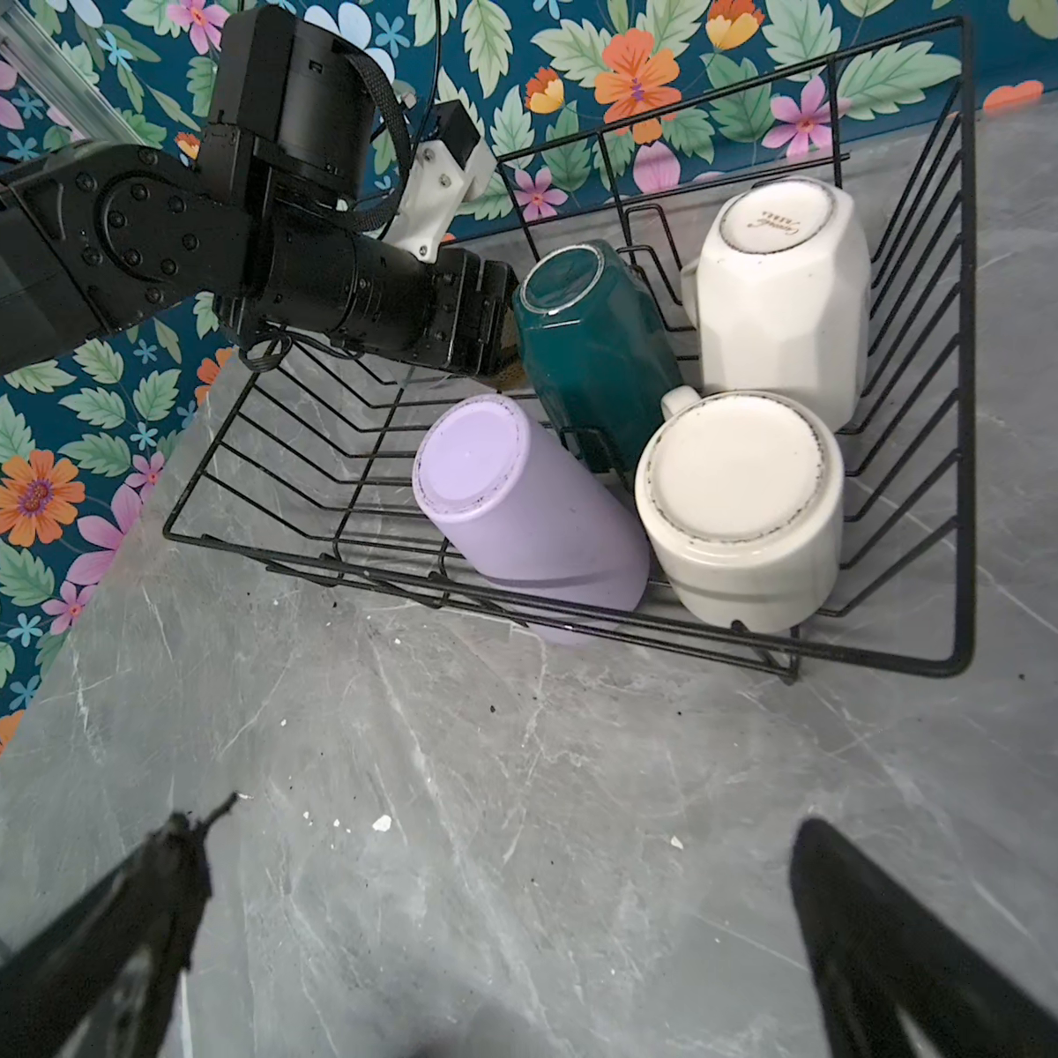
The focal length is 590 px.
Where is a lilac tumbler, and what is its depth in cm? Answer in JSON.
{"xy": [506, 494], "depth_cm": 24.1}
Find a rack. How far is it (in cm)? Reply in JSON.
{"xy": [371, 406], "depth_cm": 57.2}
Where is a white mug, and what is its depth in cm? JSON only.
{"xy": [741, 468], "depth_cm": 24.9}
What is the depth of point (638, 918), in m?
0.281
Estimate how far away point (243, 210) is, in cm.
27.5
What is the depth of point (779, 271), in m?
0.253
